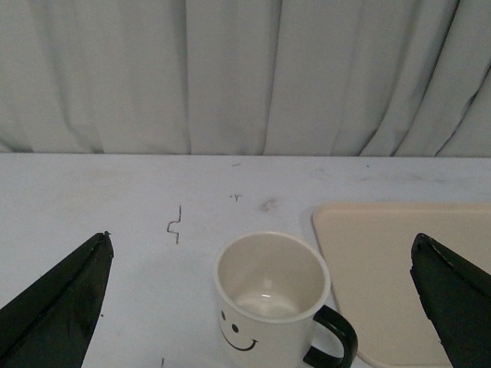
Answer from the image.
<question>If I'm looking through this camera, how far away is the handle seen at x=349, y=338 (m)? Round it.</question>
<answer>0.27 m</answer>
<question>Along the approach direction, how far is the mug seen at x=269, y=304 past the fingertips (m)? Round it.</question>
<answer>0.17 m</answer>
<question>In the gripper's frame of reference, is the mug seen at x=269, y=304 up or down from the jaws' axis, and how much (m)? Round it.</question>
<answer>down: 0.25 m</answer>
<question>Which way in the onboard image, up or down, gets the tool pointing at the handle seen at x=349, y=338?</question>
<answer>down</answer>
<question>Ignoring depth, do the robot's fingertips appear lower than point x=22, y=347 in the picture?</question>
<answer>no</answer>
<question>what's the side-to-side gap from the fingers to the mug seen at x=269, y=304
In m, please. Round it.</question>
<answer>right: 0.04 m</answer>
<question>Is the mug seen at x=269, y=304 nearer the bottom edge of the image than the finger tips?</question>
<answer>yes</answer>
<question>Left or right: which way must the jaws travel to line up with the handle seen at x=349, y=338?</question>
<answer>right</answer>
